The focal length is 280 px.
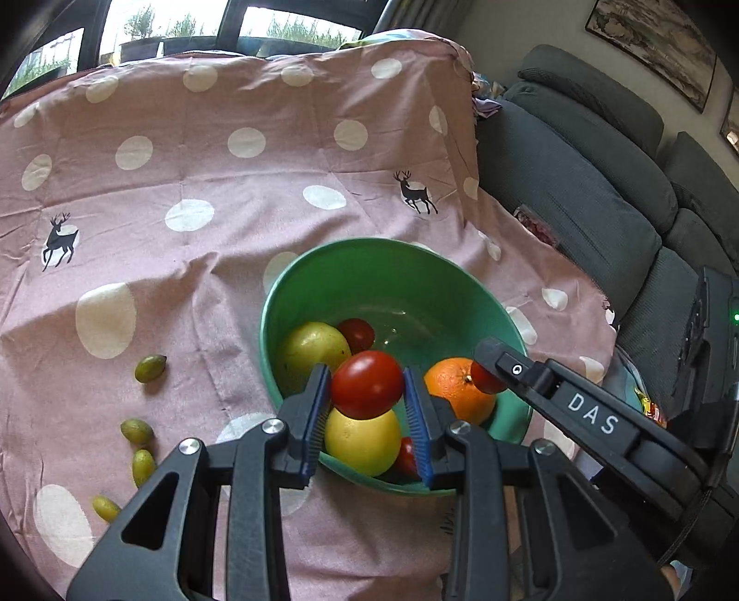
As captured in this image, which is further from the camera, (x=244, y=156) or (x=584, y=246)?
(x=584, y=246)

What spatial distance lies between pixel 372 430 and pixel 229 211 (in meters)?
0.31

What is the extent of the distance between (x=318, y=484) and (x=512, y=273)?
501 mm

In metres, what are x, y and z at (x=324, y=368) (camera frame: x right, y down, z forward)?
(-0.019, 0.027, 0.113)

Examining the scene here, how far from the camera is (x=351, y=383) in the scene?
10.8cm

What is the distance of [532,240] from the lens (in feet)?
1.71

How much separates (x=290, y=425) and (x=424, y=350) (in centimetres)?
20.7

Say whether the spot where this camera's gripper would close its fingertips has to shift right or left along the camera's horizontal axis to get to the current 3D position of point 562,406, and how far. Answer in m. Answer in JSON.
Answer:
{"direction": "right", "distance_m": 0.061}

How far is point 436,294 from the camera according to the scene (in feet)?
0.88

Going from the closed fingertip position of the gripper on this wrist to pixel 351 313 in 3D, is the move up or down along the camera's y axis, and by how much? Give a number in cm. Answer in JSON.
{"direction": "up", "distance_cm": 2.5}

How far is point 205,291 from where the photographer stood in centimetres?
20.5

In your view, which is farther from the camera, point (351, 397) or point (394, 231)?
point (394, 231)

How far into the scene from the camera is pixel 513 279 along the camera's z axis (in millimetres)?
484

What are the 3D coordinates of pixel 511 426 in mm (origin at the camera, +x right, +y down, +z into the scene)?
(103, 90, 173)

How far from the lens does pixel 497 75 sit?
801 mm

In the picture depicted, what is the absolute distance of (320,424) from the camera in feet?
0.30

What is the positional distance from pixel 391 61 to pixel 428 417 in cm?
67.4

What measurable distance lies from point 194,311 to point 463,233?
18.77 inches

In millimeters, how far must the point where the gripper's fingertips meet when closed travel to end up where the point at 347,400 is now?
26

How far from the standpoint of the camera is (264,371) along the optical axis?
136 mm

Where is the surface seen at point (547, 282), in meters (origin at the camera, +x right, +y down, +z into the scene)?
(0.382, -0.044, 0.524)

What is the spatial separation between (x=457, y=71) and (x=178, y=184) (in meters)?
0.61

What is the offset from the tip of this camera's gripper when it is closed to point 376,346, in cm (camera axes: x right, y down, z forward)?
(0.6, 0.6, 12.7)

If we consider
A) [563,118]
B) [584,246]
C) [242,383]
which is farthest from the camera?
[563,118]

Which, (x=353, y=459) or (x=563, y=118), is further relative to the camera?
(x=563, y=118)

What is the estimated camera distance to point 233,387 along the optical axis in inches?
6.67

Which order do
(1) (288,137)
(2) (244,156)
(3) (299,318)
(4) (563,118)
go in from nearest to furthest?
(3) (299,318), (2) (244,156), (1) (288,137), (4) (563,118)
